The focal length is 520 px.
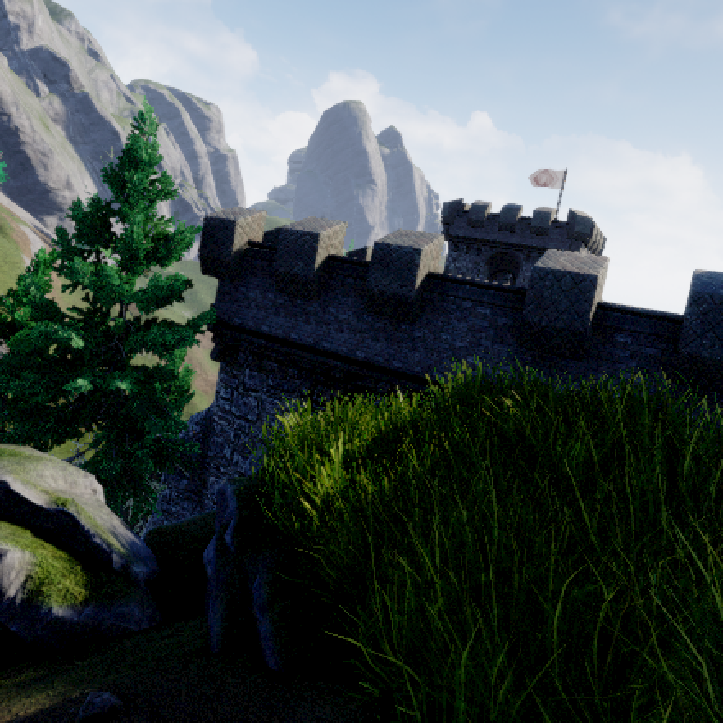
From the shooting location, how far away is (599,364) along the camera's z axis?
1093 centimetres

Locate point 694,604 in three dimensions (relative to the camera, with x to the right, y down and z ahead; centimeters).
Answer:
(128, 92, 207)

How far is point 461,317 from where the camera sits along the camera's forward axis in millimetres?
12387

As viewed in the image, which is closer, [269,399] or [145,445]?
[145,445]

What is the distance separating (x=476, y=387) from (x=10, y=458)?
17.0 ft

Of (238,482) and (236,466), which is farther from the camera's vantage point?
(236,466)

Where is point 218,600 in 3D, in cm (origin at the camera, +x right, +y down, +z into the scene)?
(-110, 185, 434)

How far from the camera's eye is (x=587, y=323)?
1049 centimetres

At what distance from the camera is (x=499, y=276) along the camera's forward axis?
49.1 m

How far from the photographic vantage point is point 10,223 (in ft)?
244

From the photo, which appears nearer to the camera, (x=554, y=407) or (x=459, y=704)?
(x=459, y=704)

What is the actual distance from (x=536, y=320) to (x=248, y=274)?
868 cm

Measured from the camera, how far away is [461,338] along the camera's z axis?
40.7 feet

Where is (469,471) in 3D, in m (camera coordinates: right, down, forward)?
(0.91, 0.89, 4.43)

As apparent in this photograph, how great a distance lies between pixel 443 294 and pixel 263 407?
6.93 meters

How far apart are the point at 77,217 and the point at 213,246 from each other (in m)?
3.56

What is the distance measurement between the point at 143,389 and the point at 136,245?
389cm

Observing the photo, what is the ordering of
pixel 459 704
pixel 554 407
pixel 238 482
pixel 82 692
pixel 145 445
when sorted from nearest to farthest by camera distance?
pixel 459 704 → pixel 82 692 → pixel 554 407 → pixel 238 482 → pixel 145 445

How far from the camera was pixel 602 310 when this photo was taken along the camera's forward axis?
1089 centimetres

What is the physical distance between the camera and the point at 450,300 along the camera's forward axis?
12499 mm

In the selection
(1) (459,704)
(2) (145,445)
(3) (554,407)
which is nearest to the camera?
(1) (459,704)

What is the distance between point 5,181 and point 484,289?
293 feet

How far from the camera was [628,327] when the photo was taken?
34.5 feet
